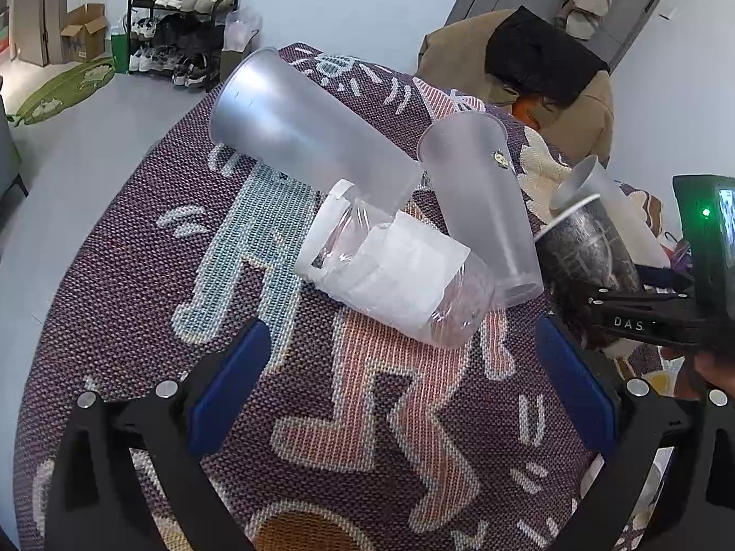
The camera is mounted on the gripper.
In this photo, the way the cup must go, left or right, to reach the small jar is right.
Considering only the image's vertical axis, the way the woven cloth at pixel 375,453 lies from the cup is down.
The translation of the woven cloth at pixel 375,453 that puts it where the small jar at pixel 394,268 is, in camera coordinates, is 1.1cm to the right, 10.7cm up and 1.0cm forward.
